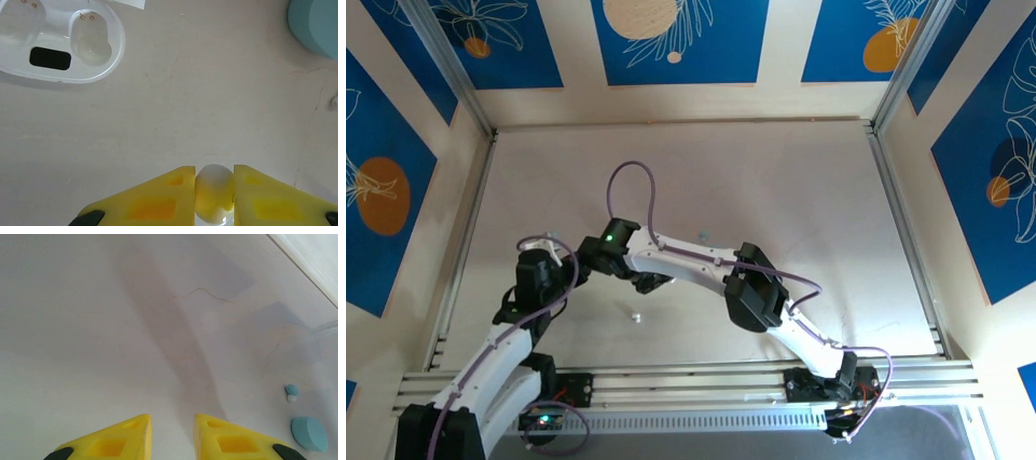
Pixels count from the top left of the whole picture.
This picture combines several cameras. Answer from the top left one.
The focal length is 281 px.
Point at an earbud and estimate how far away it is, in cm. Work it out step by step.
Pixel: (214, 196)
Opposite edges: (214, 164), (214, 224)
Size in pixels = 224 - 164 = 60 px
Real size ≈ 1.8 cm
Distance from the camera = focal length × real size / size in pixels = 281 × 1.8 / 60 = 8.4 cm
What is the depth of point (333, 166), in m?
0.269
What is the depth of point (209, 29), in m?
0.170
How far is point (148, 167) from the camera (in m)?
0.177
